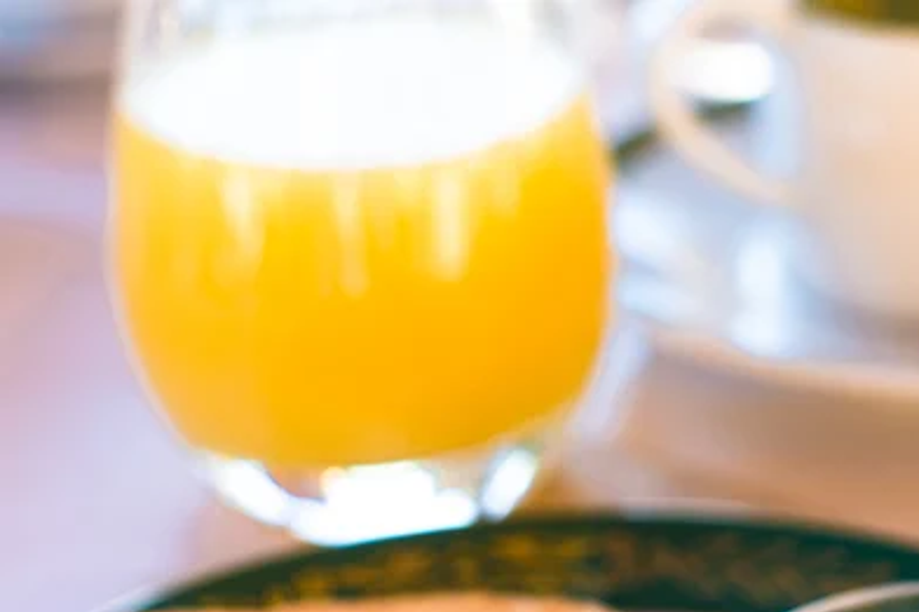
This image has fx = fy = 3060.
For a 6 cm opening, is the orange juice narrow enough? no
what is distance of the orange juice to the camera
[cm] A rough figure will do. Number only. 49
